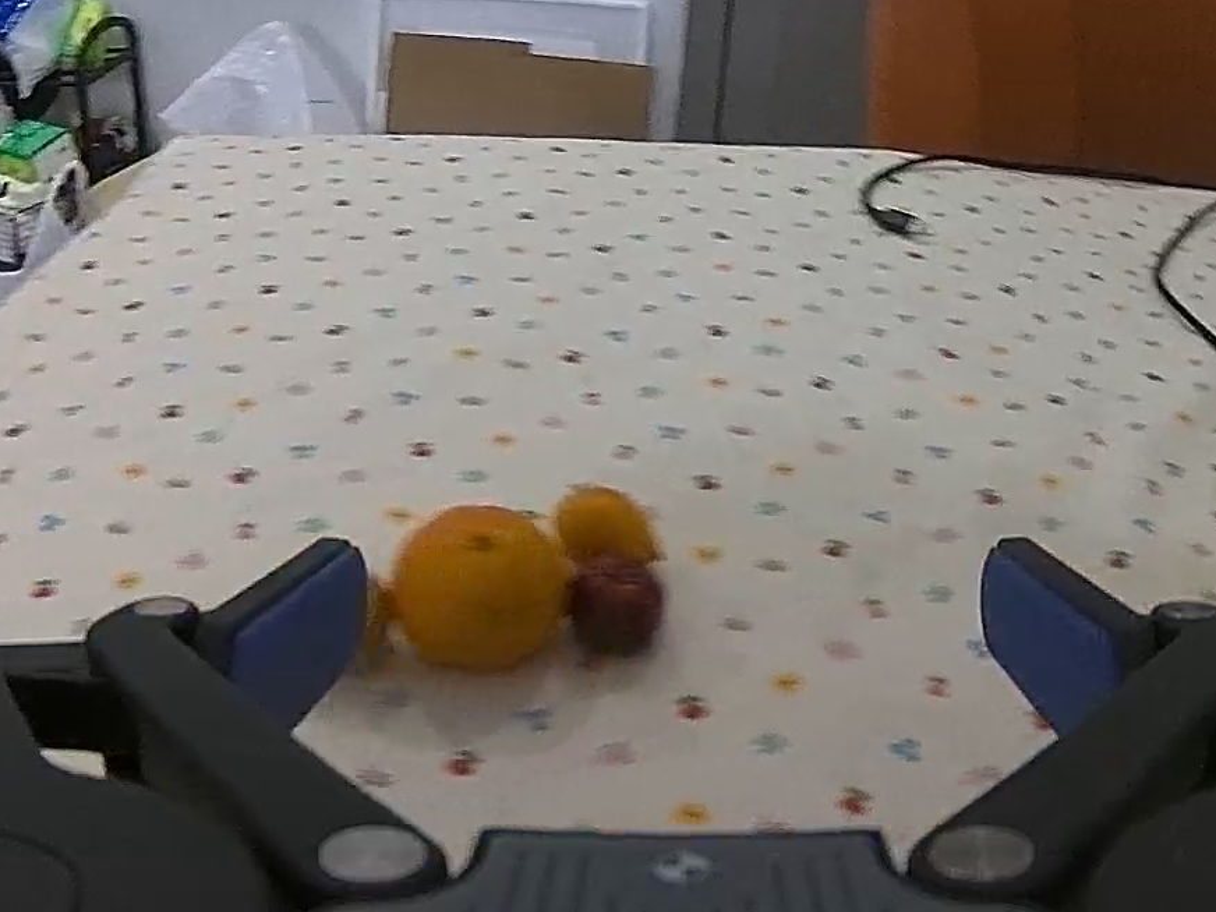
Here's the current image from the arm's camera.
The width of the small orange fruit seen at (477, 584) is 4.0 cm.
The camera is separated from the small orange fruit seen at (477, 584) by 22.6 cm.
